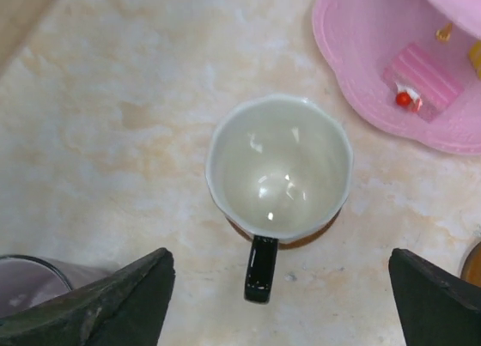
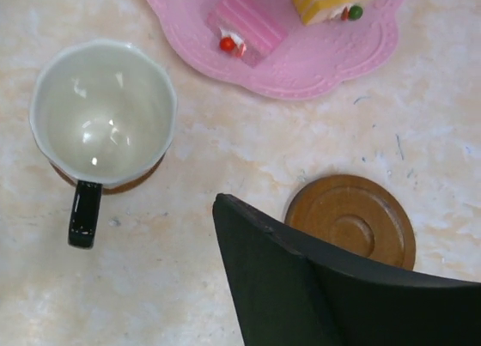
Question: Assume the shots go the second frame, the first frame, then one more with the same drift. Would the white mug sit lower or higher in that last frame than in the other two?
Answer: lower

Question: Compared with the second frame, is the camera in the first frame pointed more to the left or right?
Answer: left

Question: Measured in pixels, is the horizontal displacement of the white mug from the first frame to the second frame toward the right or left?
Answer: left

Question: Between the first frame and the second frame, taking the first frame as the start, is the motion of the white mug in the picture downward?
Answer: no

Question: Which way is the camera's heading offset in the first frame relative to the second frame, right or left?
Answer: left

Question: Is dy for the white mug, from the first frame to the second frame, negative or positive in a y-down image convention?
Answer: negative

